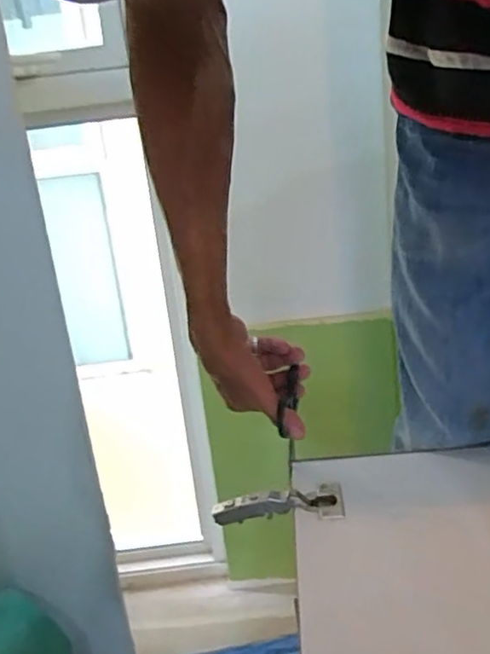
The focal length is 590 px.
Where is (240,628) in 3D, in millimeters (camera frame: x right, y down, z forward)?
(-7, 554, 1040)

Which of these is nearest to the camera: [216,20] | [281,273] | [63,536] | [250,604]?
[216,20]

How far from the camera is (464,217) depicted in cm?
50.7

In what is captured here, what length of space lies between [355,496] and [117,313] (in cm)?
227.0

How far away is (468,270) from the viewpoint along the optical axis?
1.712 ft

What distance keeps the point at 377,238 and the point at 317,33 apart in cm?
32.7

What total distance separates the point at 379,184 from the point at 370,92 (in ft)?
0.468

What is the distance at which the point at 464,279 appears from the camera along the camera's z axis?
0.533 metres

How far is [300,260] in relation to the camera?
959 millimetres

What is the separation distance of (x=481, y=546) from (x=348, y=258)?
0.600 m

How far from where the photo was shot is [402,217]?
1.827 feet

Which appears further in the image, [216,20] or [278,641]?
[278,641]

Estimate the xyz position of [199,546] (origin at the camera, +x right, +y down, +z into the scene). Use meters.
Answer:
(-0.092, 0.453, 1.184)

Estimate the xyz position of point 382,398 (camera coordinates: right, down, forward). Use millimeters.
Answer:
(245, 128, 1030)

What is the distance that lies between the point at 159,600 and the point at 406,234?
883mm

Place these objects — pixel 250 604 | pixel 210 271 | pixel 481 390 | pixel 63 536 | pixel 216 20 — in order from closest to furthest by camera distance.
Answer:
1. pixel 216 20
2. pixel 210 271
3. pixel 481 390
4. pixel 63 536
5. pixel 250 604

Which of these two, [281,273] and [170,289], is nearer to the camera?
[281,273]

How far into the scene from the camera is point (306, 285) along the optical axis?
0.962 meters

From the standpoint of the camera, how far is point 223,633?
1.038 meters

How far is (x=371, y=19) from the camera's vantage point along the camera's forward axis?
0.939 m

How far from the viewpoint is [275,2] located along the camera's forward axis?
908 mm

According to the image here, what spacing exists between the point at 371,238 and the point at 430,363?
437 mm

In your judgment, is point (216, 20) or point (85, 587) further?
point (85, 587)
